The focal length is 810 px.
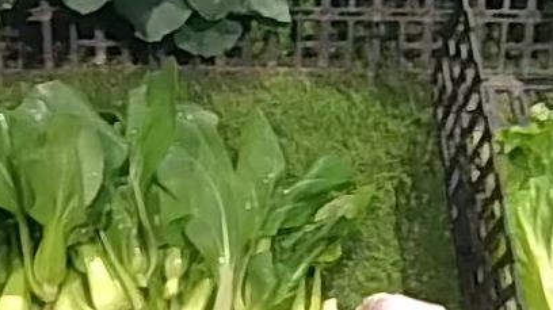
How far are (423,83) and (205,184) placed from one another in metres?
0.222

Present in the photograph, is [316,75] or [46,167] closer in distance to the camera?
[46,167]

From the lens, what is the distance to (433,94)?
0.681 m

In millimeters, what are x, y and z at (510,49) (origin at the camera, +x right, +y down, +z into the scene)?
(200, -90, 719)

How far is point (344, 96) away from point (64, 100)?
232 millimetres

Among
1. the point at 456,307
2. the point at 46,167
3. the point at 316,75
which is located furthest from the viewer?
the point at 316,75

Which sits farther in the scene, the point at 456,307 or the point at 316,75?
the point at 316,75

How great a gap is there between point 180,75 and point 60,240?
0.662 feet

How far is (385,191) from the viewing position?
63.6 cm

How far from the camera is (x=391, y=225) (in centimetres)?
62.4

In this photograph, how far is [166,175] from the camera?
557 mm

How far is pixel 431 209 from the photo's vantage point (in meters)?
0.633

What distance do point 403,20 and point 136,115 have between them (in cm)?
25.3

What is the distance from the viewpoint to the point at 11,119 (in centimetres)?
53.1

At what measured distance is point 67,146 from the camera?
51.3 centimetres

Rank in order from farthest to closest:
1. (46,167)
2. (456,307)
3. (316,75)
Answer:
(316,75), (456,307), (46,167)

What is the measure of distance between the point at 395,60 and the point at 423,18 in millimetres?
41

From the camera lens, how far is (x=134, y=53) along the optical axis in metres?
0.685

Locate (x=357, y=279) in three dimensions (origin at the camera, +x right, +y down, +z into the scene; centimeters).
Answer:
(5.9, 9.2, 59.9)

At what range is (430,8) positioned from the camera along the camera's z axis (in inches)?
27.39

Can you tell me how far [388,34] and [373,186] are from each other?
0.157 meters

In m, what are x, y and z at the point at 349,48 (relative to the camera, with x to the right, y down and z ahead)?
(0.061, -0.090, 0.704)
